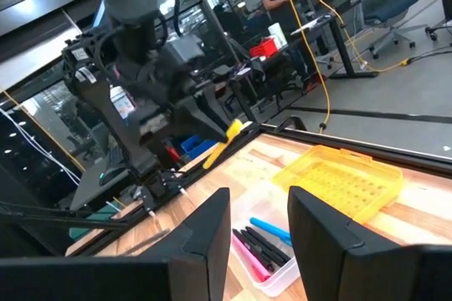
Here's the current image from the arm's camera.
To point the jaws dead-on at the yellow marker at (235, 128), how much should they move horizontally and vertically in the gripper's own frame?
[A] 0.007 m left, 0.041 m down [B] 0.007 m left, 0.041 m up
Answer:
[A] 0.007 m left, 0.041 m down
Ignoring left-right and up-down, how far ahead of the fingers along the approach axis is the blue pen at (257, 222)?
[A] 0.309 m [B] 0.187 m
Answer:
[A] 0.309 m
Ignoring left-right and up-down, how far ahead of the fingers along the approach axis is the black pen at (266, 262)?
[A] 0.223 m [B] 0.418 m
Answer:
[A] 0.223 m
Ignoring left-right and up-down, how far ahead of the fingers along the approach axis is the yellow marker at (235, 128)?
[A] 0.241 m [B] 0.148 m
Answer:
[A] 0.241 m
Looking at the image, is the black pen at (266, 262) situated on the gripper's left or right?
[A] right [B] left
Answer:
[A] right
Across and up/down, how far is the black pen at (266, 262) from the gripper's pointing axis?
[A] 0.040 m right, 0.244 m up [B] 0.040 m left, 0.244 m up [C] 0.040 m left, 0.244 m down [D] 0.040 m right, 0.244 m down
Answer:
[D] 0.040 m right, 0.244 m down
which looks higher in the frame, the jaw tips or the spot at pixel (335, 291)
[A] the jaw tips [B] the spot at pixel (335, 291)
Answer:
[A] the jaw tips
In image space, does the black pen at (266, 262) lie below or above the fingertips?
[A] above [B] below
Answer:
[B] below
